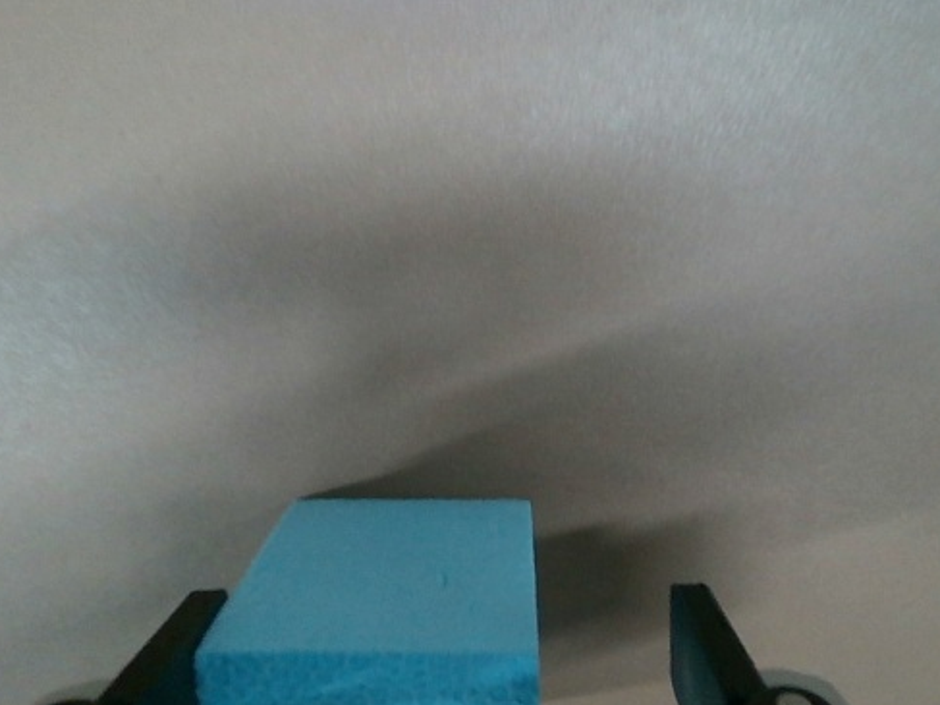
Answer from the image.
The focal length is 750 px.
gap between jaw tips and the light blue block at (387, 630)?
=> ~0.037 m
